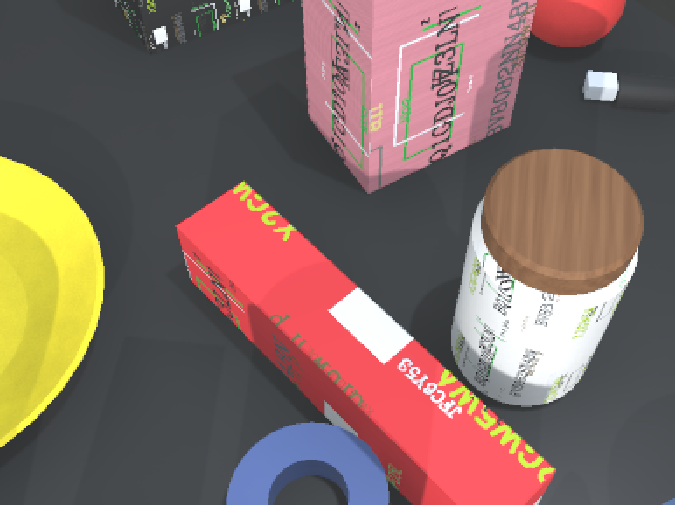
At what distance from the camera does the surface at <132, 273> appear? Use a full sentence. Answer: Along the camera's viewing axis, the surface at <132, 273> is 44.7cm out.
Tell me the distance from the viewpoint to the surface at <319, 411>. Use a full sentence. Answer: In camera coordinates, the surface at <319, 411> has a depth of 40.6cm.
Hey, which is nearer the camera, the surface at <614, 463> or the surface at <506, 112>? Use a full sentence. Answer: Measured from the camera, the closer of the surface at <614, 463> and the surface at <506, 112> is the surface at <614, 463>.
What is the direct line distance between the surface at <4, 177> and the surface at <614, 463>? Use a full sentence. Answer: The 3D distance between the surface at <4, 177> and the surface at <614, 463> comes to 31.5cm.
